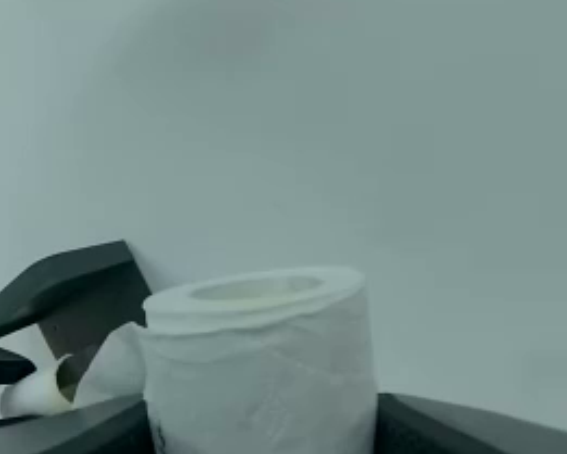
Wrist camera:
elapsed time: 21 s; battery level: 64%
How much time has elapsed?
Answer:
21 seconds have elapsed.
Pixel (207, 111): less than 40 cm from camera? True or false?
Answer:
true
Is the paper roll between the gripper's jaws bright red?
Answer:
No, it's white.
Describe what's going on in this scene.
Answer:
A white roll of paper stands upright between the dark jaws of a gripper. Behind it on the left are a dark angular object and a pale tube with some loose white paper. The background is a plain, pale grey-green surface.
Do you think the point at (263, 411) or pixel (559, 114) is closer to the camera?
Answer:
point at (263, 411)
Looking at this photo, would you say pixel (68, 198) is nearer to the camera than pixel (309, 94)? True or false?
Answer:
false
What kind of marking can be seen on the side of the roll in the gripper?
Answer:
A faint embossed pattern
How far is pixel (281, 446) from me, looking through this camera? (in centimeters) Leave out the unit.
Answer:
6.7
